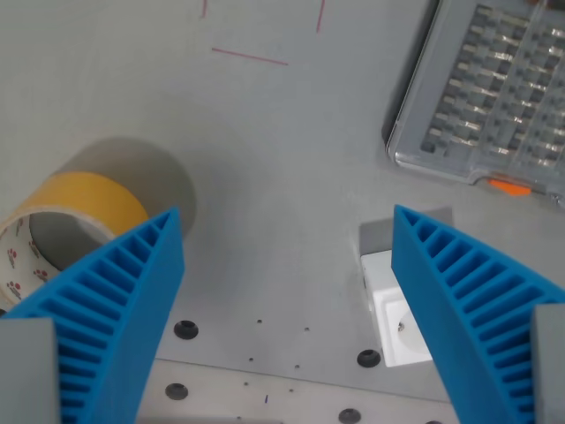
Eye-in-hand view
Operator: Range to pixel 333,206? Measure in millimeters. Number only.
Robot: 355
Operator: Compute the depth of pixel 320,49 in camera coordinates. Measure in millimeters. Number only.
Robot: 311
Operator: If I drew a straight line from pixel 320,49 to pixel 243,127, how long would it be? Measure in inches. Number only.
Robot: 2.6
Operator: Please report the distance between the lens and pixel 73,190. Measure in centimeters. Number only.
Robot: 31.9
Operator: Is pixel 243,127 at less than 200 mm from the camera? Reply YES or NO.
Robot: NO.
